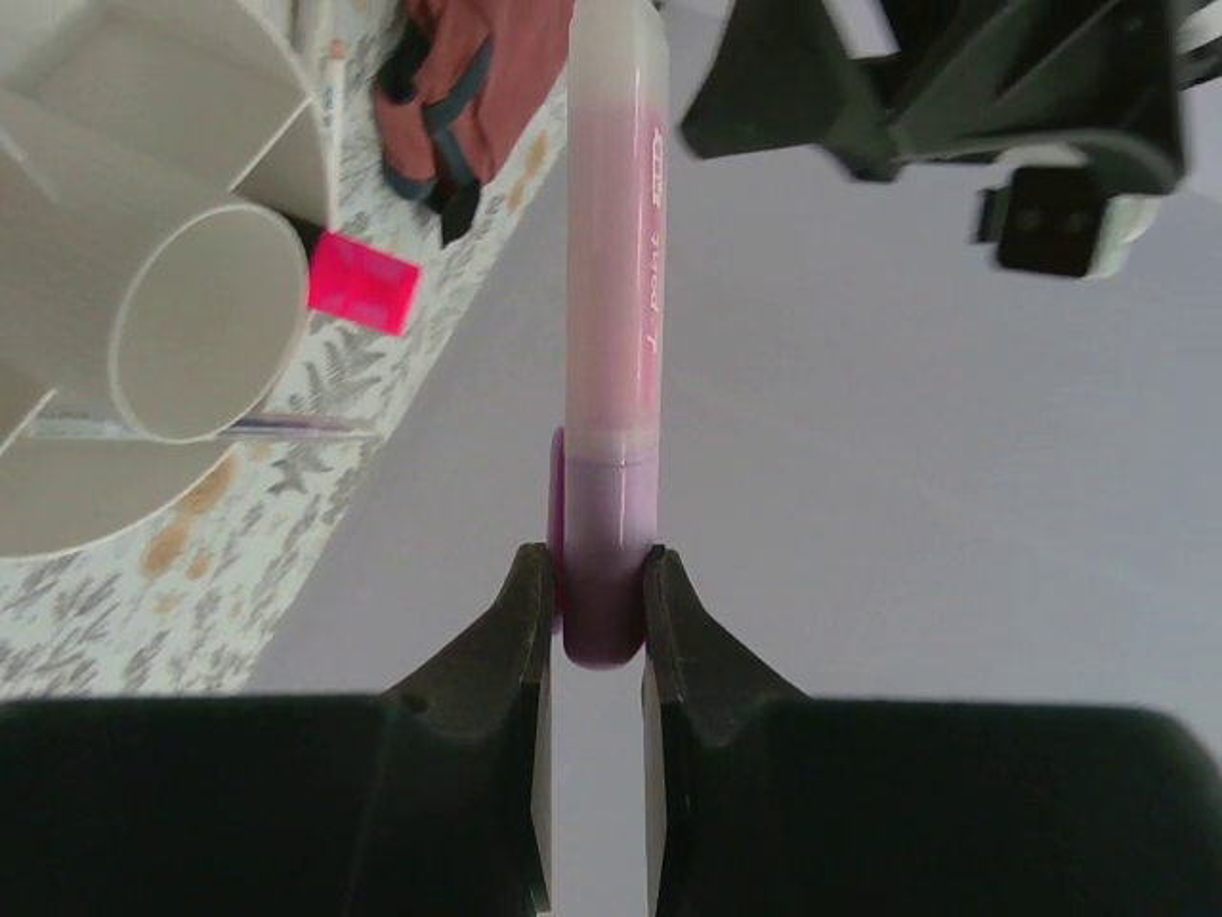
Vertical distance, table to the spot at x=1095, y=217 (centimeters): 33.3
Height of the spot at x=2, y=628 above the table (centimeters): 0.0
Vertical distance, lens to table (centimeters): 24.0
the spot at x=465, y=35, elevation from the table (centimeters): 3.5
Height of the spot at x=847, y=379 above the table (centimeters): 31.8
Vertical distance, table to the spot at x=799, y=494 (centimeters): 31.8
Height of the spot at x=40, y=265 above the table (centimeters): 9.7
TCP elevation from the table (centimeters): 22.9
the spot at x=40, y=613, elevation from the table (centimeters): 0.0
